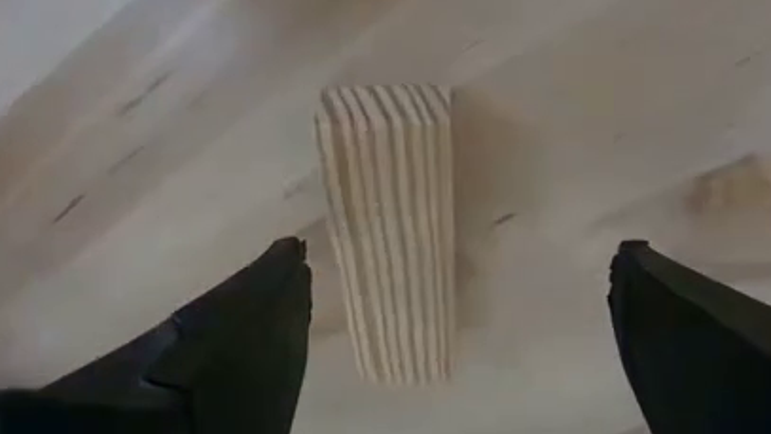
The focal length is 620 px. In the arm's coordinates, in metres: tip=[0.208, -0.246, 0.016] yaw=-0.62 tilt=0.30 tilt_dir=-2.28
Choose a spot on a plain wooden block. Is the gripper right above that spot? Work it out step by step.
Plain wooden block: at (383, 122)
Spot straight below the gripper: (461, 223)
Gap right in the image ≈ -0.014 m
Gap up in the image ≈ 0.023 m
Image right, in the arm's axes = (cos(yaw), sin(yaw)) = (cos(-0.62), sin(-0.62)) = (0.814, -0.581)
Image up, in the arm's axes = (-sin(yaw), cos(yaw)) = (0.581, 0.814)
Move = gap right × image right + gap up × image up = -0.014 × (0.814, -0.581) + 0.023 × (0.581, 0.814) = (0.002, 0.027) m
New position = tip + move = (0.208, -0.246) + (0.002, 0.027) = (0.210, -0.219) m
Distance to move = √(0.002² + 0.027²) = 0.027 m
Lined up (within 0.02 m)? 0.027 ≥ 0.02, so no
